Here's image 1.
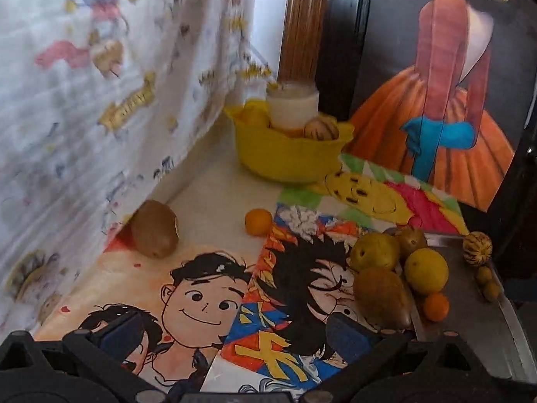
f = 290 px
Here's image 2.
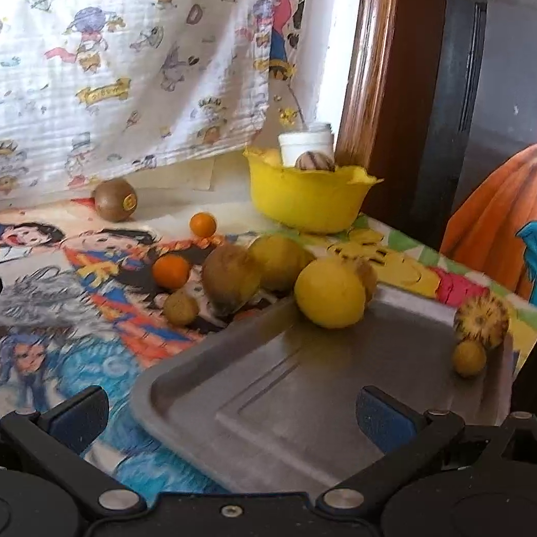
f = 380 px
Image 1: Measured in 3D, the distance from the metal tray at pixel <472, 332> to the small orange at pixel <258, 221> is 31 cm.
